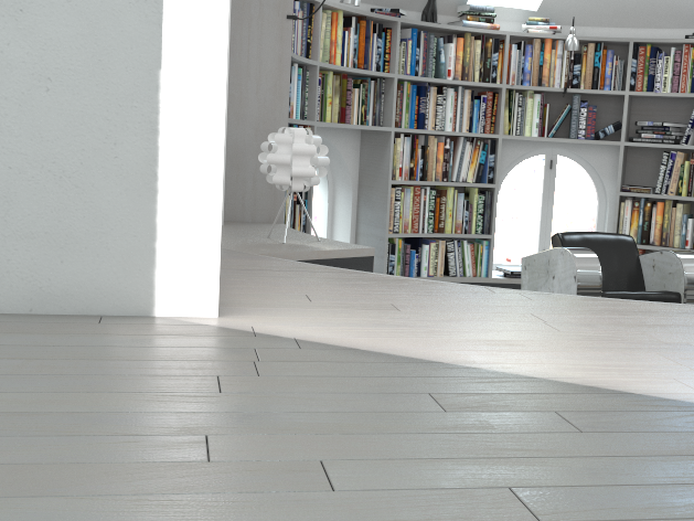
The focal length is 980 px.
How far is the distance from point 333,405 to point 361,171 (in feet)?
18.5

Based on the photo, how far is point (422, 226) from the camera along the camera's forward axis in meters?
7.37

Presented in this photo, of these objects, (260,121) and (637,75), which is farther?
(637,75)

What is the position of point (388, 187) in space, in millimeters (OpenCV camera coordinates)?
(307, -533, 7121)

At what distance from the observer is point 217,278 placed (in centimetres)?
259

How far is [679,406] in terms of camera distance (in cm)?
191

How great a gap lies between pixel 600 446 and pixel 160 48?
1504 millimetres

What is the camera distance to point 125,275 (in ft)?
8.35

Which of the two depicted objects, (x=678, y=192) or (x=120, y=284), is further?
(x=678, y=192)

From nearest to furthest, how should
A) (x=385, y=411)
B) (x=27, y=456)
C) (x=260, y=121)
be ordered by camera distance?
1. (x=27, y=456)
2. (x=385, y=411)
3. (x=260, y=121)

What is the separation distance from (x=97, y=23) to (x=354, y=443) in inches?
54.8

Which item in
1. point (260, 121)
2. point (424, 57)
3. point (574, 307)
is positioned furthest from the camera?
point (424, 57)

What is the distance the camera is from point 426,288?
10.9 feet

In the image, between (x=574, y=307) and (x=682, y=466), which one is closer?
(x=682, y=466)

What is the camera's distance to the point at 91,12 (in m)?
2.45

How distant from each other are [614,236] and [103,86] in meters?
4.06

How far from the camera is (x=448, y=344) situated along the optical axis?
2.39m

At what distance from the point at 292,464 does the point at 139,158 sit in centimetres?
127

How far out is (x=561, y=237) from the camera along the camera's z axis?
18.9 ft

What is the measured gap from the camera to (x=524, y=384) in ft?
6.65

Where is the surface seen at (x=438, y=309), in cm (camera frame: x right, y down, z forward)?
(27, 15, 290)

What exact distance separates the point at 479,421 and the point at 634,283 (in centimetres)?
426

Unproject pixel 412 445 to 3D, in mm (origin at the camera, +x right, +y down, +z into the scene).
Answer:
(106, 300, 1580)
